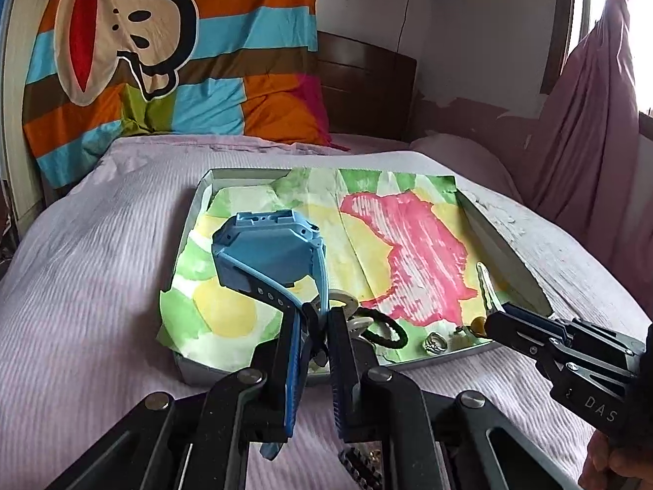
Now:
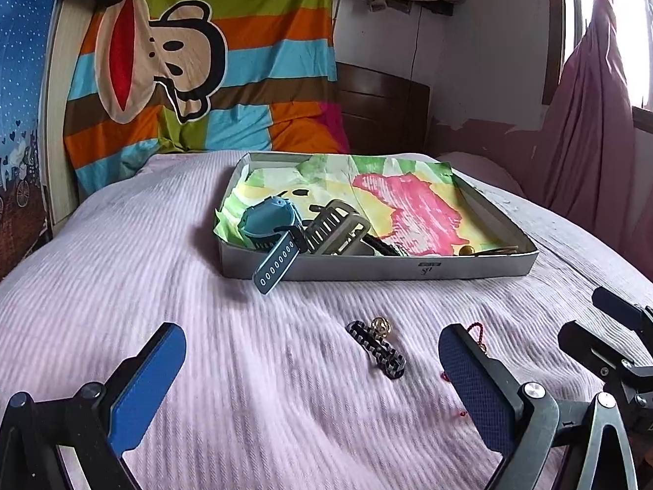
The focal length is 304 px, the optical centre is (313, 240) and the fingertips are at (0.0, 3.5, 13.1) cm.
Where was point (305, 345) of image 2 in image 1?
out of view
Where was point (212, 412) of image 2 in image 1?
out of view
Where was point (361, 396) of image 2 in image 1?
out of view
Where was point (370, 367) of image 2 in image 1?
out of view
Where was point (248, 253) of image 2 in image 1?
[210, 372]
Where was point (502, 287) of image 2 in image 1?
[512, 363]
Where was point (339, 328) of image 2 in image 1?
[332, 461]
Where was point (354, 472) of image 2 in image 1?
out of view
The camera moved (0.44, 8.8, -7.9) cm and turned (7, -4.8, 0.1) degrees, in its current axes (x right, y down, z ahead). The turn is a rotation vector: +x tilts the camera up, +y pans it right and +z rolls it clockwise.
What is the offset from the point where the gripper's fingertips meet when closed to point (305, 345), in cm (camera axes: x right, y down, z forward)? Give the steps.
Match in image 1: out of view, so can't triangulate
Depth by eye ≈ 18.4 cm
Right of the camera ≈ -0.5 cm
Down from the camera ≈ 6.6 cm
From the fingertips = (right, down, depth) - fingertips = (-0.5, 6.6, 18.4) - (0.0, 3.5, 13.1) = (-0.5, 3.1, 5.3) cm
Would closing now pinch that exact spot? no
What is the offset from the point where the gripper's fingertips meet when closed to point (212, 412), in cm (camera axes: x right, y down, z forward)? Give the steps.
Match in image 1: out of view, so can't triangulate
Depth by eye ≈ 12.0 cm
Right of the camera ≈ -4.7 cm
Down from the camera ≈ 8.0 cm
From the fingertips = (right, down, depth) - fingertips = (-4.7, 8.0, 12.0) - (0.0, 3.5, 13.1) = (-4.7, 4.5, -1.1) cm
Would closing now pinch that exact spot? no
